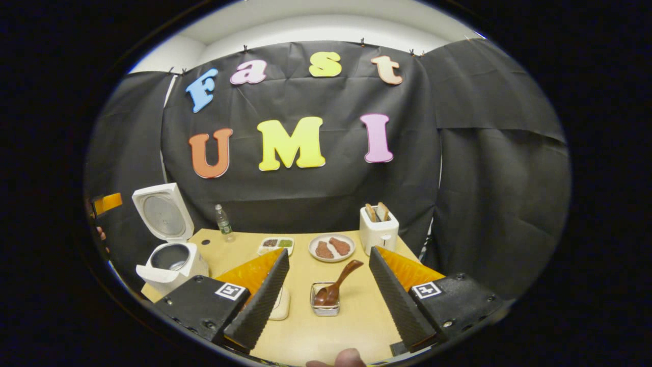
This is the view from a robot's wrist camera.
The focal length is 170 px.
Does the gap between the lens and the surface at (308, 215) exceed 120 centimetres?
No
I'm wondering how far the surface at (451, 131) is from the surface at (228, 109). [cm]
~136.8 centimetres
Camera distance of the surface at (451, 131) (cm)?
Depth: 74.9 centimetres.
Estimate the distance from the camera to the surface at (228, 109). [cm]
Somewhere near 74.4 centimetres.
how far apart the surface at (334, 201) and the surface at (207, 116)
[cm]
I get 98.5 centimetres.
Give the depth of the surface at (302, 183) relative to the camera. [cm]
87.4 centimetres from the camera.
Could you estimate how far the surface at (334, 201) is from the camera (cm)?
Looks like 90.3 centimetres.
